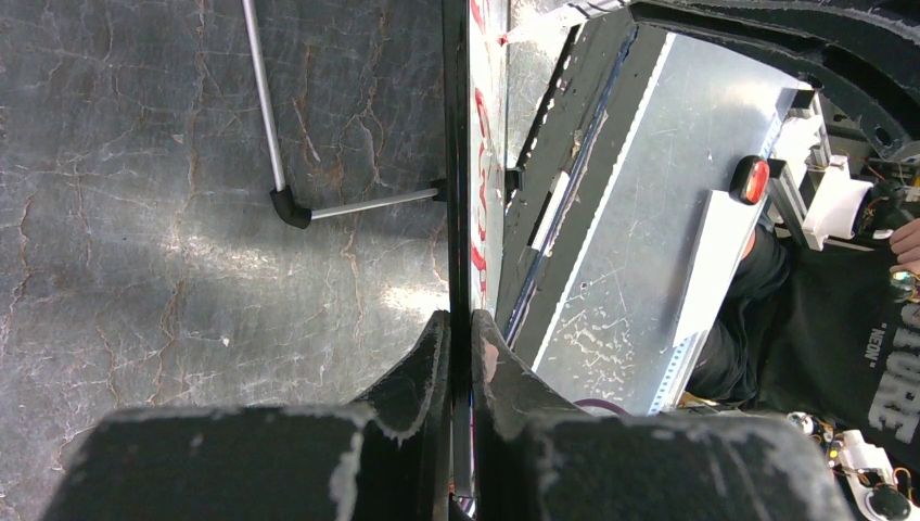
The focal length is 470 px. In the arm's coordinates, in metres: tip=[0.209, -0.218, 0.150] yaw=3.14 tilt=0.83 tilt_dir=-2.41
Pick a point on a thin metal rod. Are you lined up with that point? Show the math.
Thin metal rod: at (266, 98)
Spot straight below the gripper: (295, 224)
Offset right in the image ≈ -0.007 m
Offset up in the image ≈ 0.065 m
Image right, in the arm's axes = (cos(yaw), sin(yaw)) = (cos(3.14), sin(3.14)) = (-1.000, 0.002)
Image up, in the arm's axes = (-sin(yaw), cos(yaw)) = (-0.002, -1.000)
Move = offset right × image right + offset up × image up = -0.007 × (-1.000, 0.002) + 0.065 × (-0.002, -1.000) = (0.007, -0.065) m
Goal = tip + move = (0.209, -0.218) + (0.007, -0.065) = (0.216, -0.283) m
Length of the move = √(0.007² + (-0.065)²) = 0.065 m
Lined up (within 0.02 m)? 0.065 ≥ 0.02, so no
